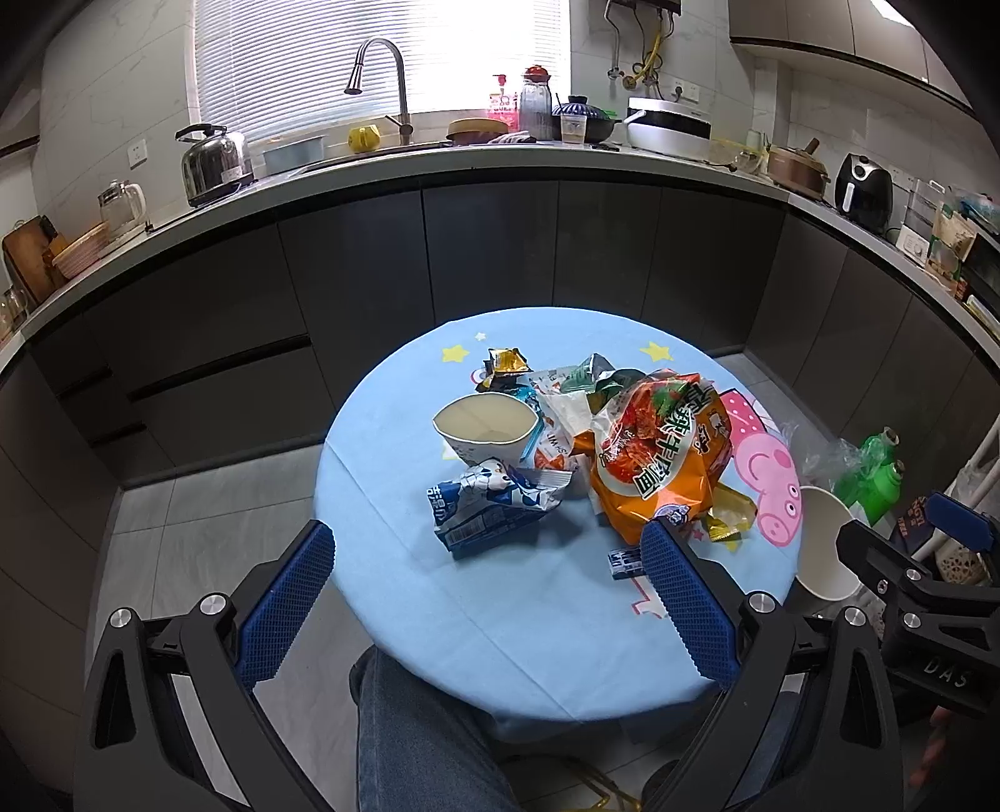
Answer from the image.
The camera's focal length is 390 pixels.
Query: Need depth of the crushed blue-white wrapper at (494, 497) from the camera.
Result: 29.3 cm.
Query: Okay, and how long is the crushed blue-white wrapper at (494, 497)?
Result: 11.0 cm.
Query: Tell me how far into the scene the paper cup at (484, 424) sits, measured from the camera.
Result: 33.8 cm.
